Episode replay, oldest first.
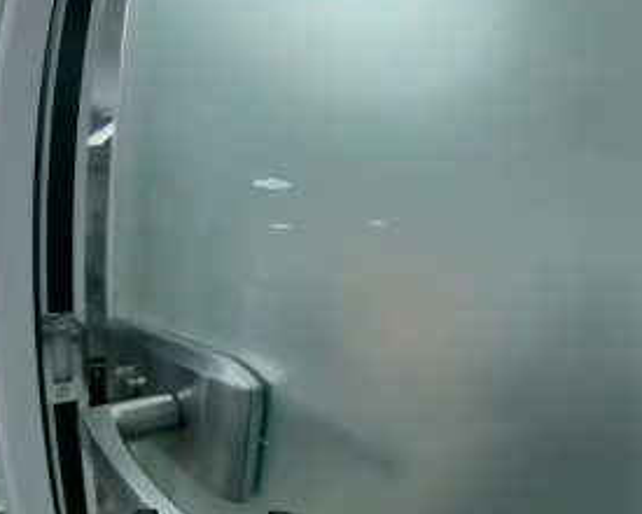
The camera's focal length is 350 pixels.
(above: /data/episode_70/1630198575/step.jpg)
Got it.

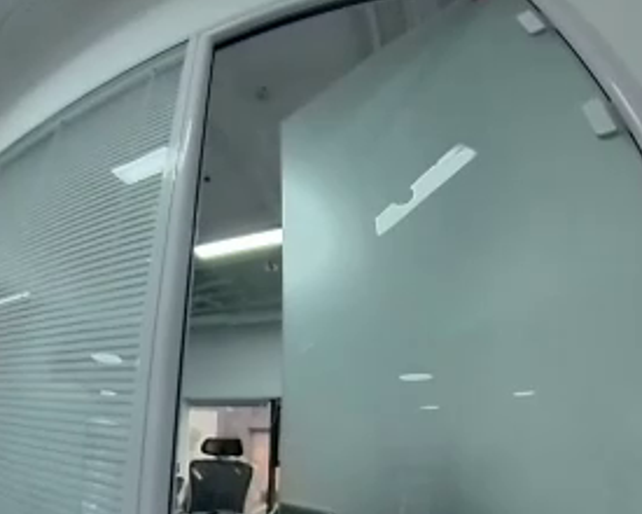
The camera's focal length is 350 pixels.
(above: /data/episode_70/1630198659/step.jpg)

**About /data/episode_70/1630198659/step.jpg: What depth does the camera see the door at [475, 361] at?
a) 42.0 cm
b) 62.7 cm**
a

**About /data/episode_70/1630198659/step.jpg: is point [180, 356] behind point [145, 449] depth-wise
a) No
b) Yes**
b

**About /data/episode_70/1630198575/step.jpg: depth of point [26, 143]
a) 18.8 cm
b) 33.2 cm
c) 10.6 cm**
a

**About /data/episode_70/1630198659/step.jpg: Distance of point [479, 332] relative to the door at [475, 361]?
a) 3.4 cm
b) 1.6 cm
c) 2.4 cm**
a

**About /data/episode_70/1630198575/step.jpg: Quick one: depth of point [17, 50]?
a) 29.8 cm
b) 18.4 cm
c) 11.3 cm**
b

